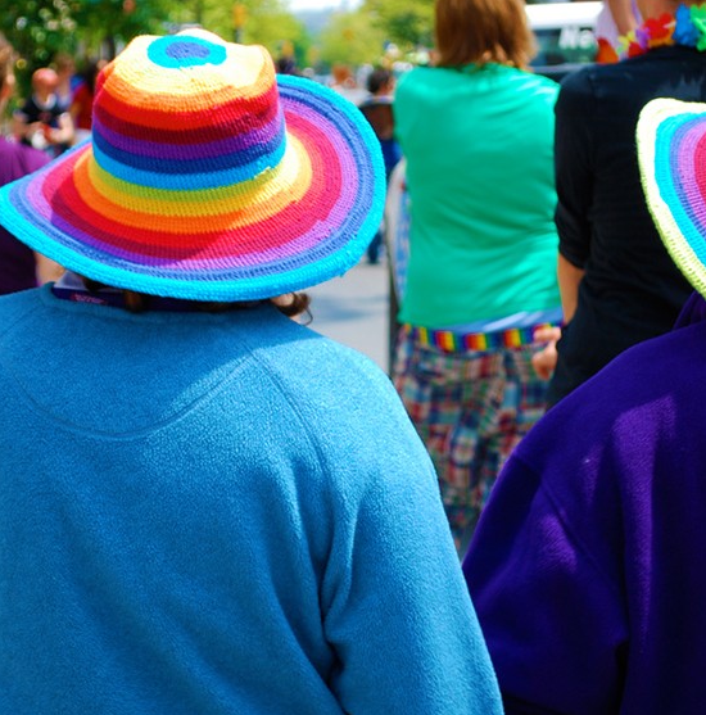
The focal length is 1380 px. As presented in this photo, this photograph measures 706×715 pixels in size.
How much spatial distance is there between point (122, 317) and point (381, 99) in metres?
11.3

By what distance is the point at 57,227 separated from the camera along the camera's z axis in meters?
1.59

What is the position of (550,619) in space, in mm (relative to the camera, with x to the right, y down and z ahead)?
(210, 279, 1464)

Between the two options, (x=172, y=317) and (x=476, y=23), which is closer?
(x=172, y=317)

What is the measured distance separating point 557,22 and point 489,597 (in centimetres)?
2007

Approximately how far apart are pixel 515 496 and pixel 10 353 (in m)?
0.59

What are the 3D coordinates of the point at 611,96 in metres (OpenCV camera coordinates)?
(0.51, -0.52, 2.75)

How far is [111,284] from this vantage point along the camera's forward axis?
4.94 feet

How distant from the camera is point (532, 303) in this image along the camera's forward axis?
151 inches

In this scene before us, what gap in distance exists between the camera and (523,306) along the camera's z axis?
382 cm

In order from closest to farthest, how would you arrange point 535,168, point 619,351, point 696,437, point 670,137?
point 696,437 → point 670,137 → point 619,351 → point 535,168

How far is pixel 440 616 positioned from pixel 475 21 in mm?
2525

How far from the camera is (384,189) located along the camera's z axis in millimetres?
1689

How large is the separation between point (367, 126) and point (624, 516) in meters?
0.63

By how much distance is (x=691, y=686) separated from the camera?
1.40 metres

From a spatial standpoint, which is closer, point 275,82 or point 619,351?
point 275,82

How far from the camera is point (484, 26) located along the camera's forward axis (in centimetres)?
373

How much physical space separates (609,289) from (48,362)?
1577 millimetres

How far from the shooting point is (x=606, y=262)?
2830 mm

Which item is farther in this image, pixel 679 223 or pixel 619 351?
pixel 619 351

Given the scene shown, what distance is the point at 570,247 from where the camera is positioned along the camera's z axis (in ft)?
9.86

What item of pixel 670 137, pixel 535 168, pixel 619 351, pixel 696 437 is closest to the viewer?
pixel 696 437

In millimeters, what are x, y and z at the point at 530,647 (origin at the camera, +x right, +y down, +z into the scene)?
(192, 313, 1484)
